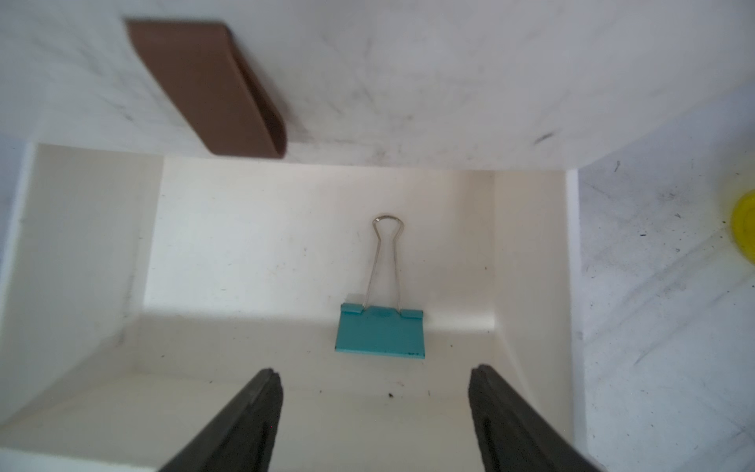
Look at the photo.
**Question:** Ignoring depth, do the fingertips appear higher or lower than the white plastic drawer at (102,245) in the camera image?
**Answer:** Lower

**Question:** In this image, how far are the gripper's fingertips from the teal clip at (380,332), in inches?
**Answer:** Approximately 2.4 inches

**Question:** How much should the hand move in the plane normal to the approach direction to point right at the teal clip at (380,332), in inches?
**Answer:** 0.1 inches right, then 1.3 inches down

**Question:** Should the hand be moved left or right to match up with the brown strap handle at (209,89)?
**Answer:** Left

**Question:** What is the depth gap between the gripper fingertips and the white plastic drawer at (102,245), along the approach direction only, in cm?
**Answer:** Approximately 6.3 centimeters

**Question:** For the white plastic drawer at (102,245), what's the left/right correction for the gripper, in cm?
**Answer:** 15.0 centimeters left

